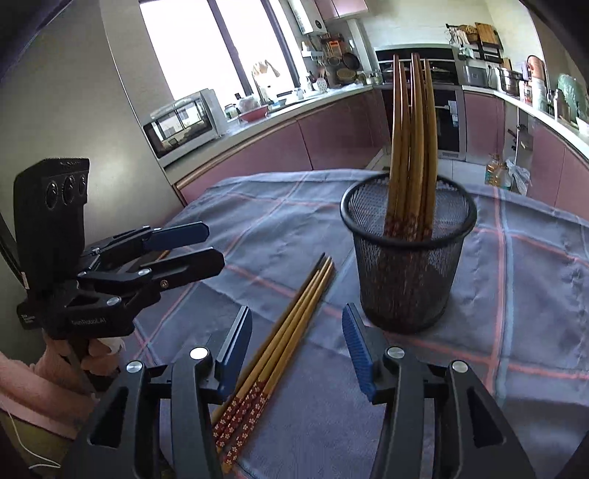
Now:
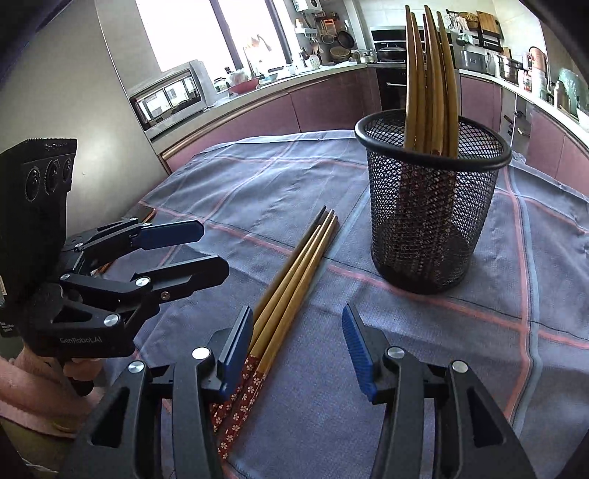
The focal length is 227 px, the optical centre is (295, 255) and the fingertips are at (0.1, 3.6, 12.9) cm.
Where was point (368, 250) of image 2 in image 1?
[358, 294]
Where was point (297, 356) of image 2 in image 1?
[297, 382]
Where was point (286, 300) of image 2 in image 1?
[288, 336]
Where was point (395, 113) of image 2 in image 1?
[379, 177]
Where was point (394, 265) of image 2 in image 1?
[377, 310]
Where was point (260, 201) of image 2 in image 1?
[268, 244]
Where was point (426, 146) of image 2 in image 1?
[405, 213]
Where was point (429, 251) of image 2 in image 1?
[402, 302]
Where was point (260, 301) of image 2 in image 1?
[266, 337]
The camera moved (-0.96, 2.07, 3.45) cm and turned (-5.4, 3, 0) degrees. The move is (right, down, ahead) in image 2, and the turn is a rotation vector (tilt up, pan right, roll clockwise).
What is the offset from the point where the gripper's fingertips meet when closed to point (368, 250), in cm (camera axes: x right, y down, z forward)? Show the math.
Match in image 1: (358, 294)
Lens distortion: small
Corrected for the turn = (358, 294) rotated by (5.4, -3, 0) degrees = (345, 272)
Shift in x = 345 - 368 = -23 px
Pixels from centre = 345 - 295 = 50 px
Depth = (focal length * move right - pixels from centre * move ahead) / shift = (227 * (-0.96) - 50 * 3.45) / (-23) = (-217.92 - 172.5) / (-23) = -390.42 / (-23) = 17.0 cm
Right of the camera ≈ 5.7 cm
Down from the camera ≈ -0.4 cm
From the fingertips = (right, down, depth) - fingertips = (5.7, -0.4, 17.0) - (0.1, 3.6, 12.9) = (5.6, -4.0, 4.1) cm
Would the fingertips close on that exact spot? no
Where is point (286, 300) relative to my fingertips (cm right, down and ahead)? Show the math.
Match in image 1: (288, 336)
Lens distortion: too large to triangulate
Depth by eye ≈ 15.4 cm
Right of the camera = (x - centre x) * depth / focal length = (286 - 295) * 15.4 / 227 = -0.6 cm
Down from the camera = (y - centre y) * depth / focal length = (300 - 255) * 15.4 / 227 = 3.1 cm
From the fingertips = (right, down, depth) - fingertips = (-0.6, 3.1, 15.4) - (0.1, 3.6, 12.9) = (-0.7, -0.5, 2.5) cm
Would the fingertips close on that exact spot? no
